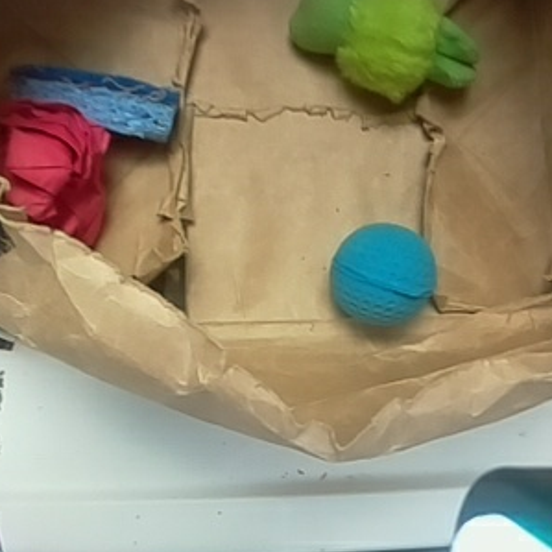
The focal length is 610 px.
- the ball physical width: 0.04 m
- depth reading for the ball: 0.22 m
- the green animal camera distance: 0.22 m
